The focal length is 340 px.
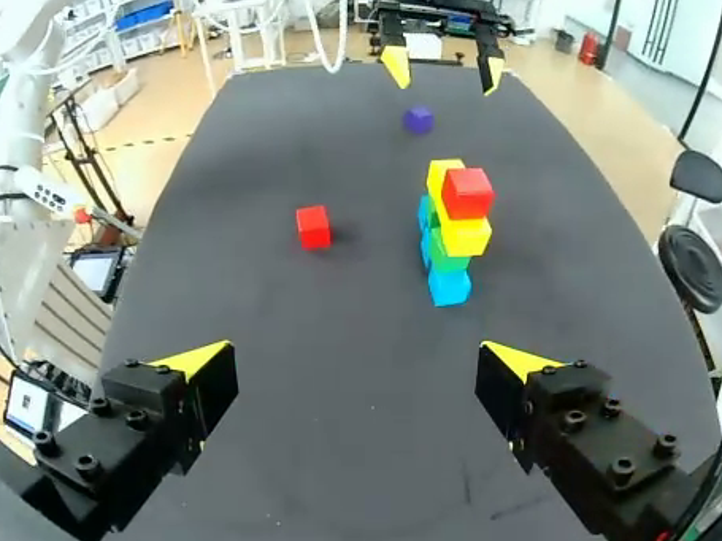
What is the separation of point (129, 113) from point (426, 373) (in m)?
3.072

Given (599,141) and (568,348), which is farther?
(599,141)

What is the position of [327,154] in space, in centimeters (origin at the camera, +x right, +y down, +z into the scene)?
(-4.7, -15.9, 44.2)

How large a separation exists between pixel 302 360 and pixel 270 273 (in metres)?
0.099

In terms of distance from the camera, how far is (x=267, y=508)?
202 millimetres

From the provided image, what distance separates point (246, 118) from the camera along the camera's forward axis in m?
0.509

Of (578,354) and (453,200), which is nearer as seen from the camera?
(453,200)

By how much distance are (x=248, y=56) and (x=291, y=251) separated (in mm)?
3083

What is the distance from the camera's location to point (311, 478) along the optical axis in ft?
0.719

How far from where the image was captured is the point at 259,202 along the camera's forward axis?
0.389 metres

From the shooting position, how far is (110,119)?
6.821 feet

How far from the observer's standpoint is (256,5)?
4.925 feet

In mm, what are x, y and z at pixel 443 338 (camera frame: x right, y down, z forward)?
(72, 61, 288)

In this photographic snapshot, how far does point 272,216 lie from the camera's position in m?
0.374

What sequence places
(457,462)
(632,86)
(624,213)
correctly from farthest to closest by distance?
(632,86), (624,213), (457,462)

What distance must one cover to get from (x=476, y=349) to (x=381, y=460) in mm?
126

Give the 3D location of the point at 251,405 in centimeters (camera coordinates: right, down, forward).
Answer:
(-9.0, 11.4, 25.3)

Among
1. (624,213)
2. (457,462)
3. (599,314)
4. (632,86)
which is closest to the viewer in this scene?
(457,462)

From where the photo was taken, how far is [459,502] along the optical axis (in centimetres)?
20.4

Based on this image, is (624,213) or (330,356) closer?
(330,356)

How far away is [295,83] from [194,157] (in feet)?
0.902

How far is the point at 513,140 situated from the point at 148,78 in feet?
12.096

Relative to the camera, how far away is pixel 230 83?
60.2 cm
